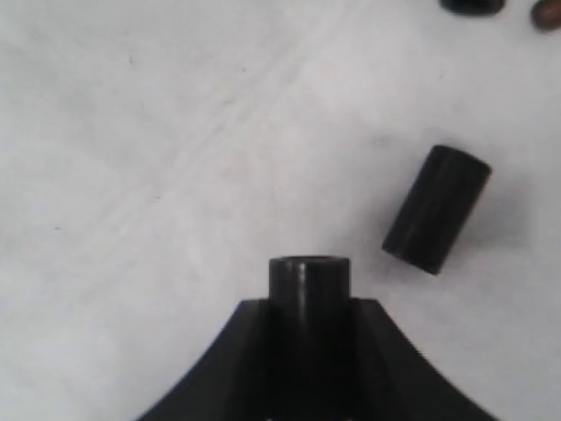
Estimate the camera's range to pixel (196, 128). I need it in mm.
I'd say 158 mm.
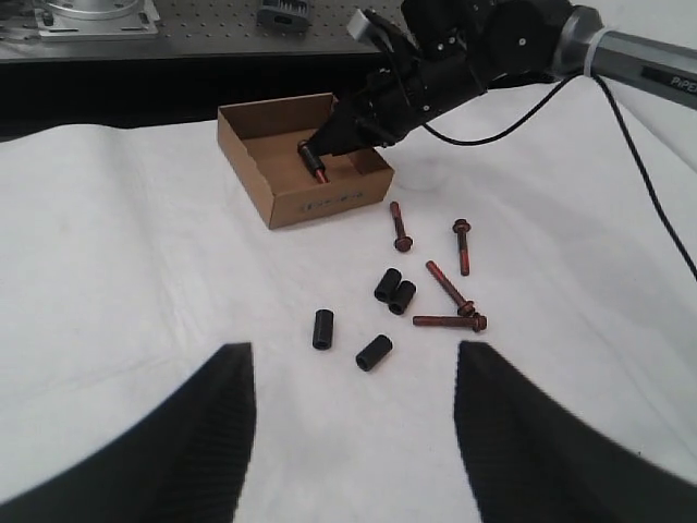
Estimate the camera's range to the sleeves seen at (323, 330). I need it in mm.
I'd say 497 mm.
